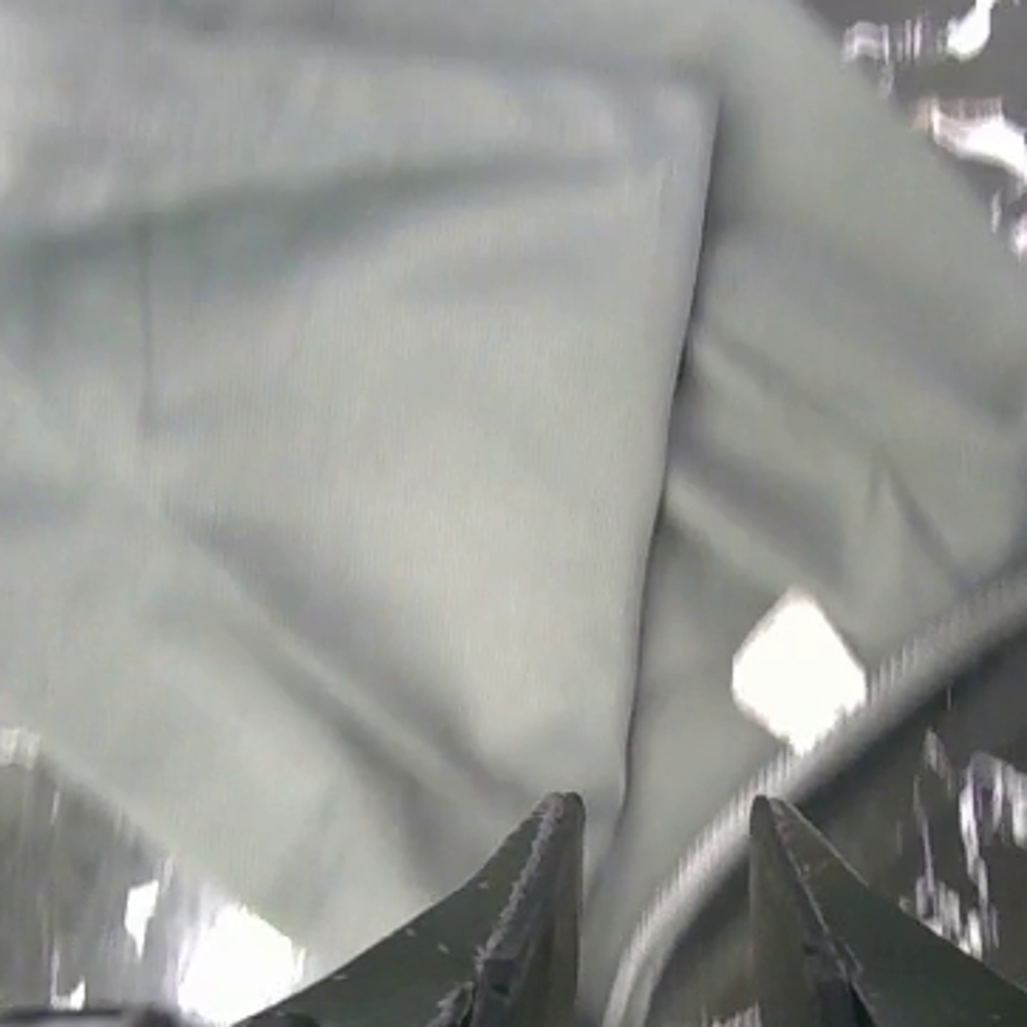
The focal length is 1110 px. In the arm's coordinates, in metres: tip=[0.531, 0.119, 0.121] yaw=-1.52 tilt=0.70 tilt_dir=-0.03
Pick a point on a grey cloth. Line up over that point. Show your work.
Grey cloth: at (360, 397)
Spot straight below the gripper: (636, 684)
Offset right in the picture ≈ -0.058 m
Offset up in the picture ≈ 0.064 m
Picture right, in the arm's axes = (cos(yaw), sin(yaw)) = (cos(-1.52), sin(-1.52)) = (0.051, -0.999)
Picture up, in the arm's axes = (-sin(yaw), cos(yaw)) = (0.999, 0.051)
Move = offset right · picture right + offset up · picture up = -0.058 · (0.051, -0.999) + 0.064 · (0.999, 0.051) = (0.061, 0.061) m
New position = tip + move = (0.531, 0.119) + (0.061, 0.061) = (0.592, 0.180) m
Length of the move = √(0.061² + 0.061²) = 0.086 m
Lined up before moving (within 0.02 m)? 0.086 ≥ 0.02, so no
